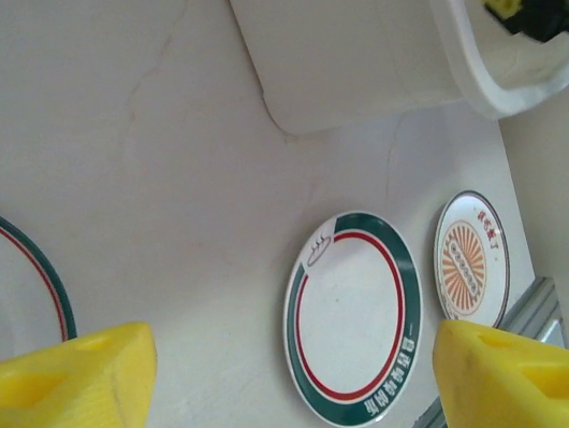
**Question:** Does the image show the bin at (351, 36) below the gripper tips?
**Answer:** no

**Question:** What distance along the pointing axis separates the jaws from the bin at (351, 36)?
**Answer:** 20.6 cm

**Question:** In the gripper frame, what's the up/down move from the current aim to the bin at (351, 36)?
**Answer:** up 4.2 cm

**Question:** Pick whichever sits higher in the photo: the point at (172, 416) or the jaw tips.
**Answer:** the jaw tips

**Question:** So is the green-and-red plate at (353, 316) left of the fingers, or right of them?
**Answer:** right

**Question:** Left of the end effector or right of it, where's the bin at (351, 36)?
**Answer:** right

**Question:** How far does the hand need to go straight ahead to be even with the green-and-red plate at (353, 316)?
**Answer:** 22.4 cm

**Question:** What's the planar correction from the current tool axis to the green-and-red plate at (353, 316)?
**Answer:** right 5.7 cm / down 20.0 cm

